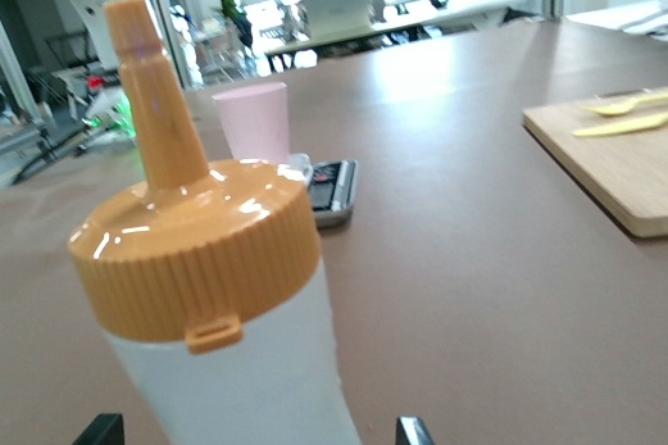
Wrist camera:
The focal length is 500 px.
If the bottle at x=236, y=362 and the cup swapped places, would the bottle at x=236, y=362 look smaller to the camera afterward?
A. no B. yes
B. yes
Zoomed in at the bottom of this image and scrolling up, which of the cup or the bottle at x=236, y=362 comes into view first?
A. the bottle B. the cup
A. the bottle
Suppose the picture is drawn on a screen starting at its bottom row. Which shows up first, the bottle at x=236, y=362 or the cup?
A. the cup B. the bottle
B. the bottle
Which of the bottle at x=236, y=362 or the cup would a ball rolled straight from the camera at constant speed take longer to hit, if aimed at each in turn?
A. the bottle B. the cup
B. the cup
